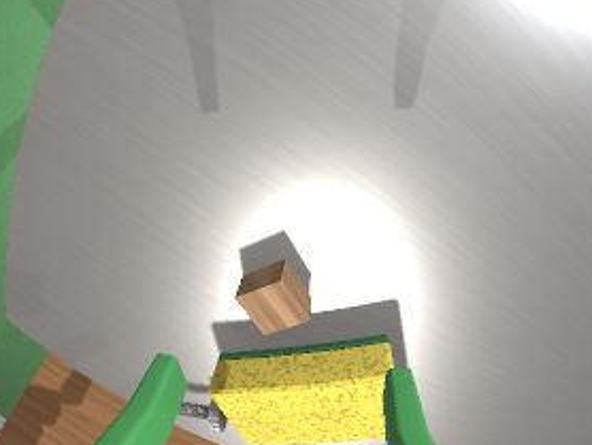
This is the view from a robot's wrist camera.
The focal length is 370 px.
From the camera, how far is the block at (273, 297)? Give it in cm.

18.2

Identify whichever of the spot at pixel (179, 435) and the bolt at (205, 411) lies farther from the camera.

spot at pixel (179, 435)

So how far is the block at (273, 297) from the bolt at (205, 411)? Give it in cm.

14.1

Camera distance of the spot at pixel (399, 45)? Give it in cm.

13.6

